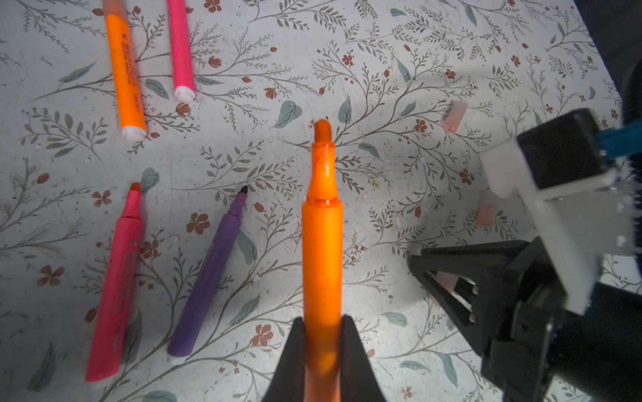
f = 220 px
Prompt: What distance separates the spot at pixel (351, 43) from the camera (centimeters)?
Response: 25.4 centimeters

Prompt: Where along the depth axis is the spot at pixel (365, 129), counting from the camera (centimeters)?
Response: 23.6 centimeters

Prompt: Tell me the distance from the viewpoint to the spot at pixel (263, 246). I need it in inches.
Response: 7.4 inches

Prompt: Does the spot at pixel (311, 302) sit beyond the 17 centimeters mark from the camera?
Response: no

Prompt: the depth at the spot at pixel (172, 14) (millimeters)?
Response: 195 millimeters

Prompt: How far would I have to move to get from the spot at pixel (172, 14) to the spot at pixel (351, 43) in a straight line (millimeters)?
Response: 174 millimeters

